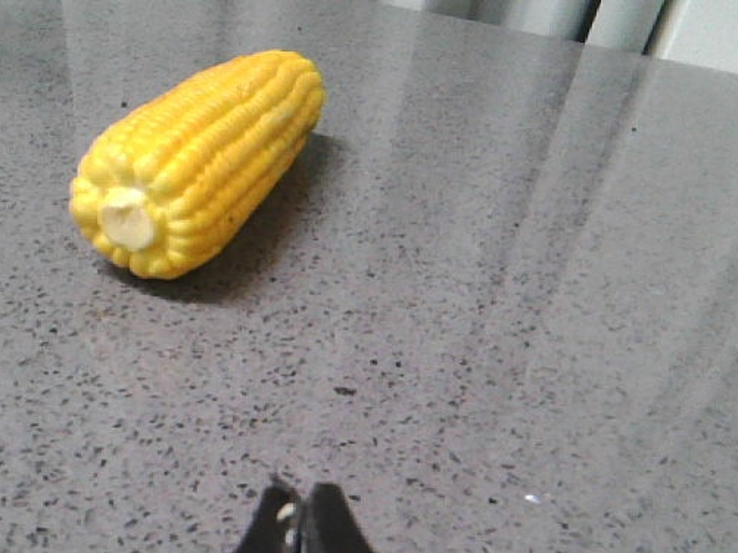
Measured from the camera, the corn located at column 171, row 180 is 8.1 inches away.
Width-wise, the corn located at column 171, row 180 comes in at 1.9 inches.
